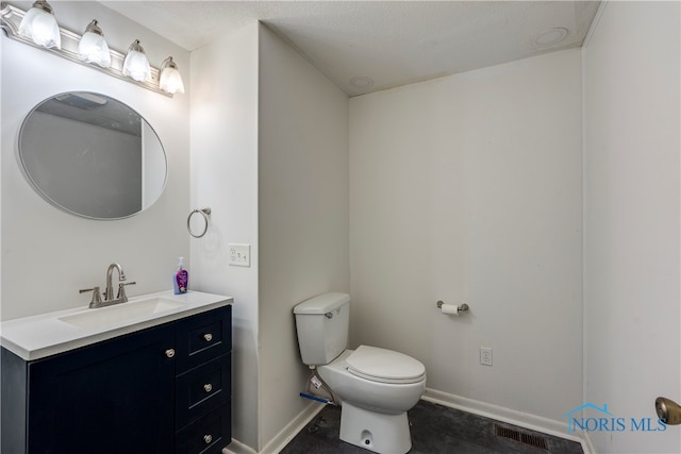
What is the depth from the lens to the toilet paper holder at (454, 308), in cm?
194.8
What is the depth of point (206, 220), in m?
1.710
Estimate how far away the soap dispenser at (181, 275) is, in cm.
159.3
